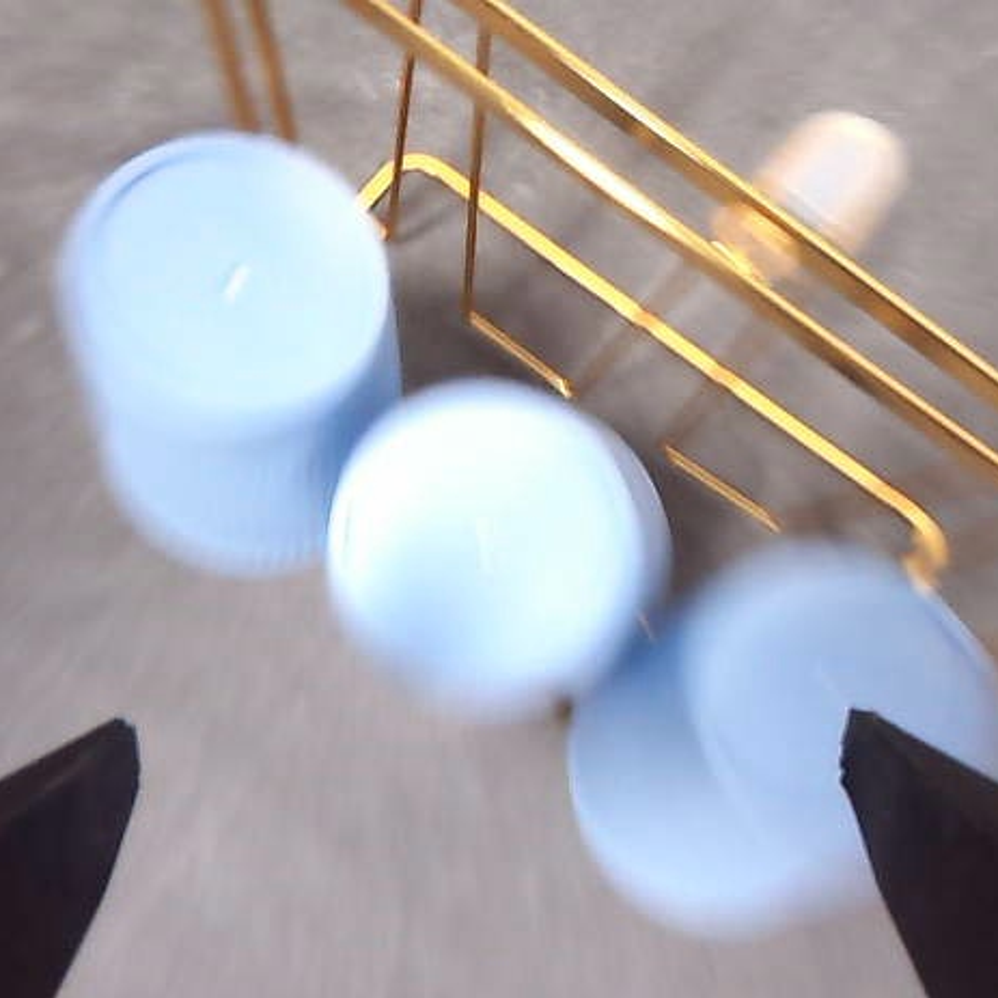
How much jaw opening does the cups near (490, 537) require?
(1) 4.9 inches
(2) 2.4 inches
2
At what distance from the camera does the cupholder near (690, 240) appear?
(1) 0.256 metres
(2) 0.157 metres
2
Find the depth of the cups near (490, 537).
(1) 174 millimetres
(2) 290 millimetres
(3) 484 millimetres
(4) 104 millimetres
1
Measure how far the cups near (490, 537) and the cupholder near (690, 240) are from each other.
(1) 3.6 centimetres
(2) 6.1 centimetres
2
